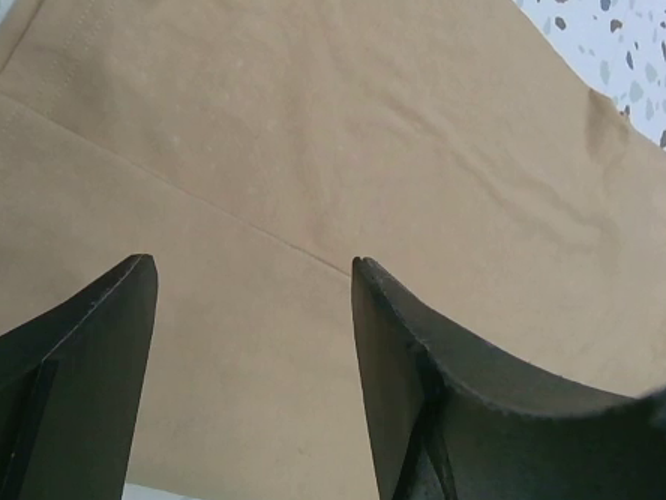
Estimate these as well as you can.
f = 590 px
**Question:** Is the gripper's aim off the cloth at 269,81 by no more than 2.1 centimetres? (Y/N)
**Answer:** N.

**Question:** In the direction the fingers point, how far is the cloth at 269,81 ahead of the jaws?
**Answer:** 13.6 centimetres.

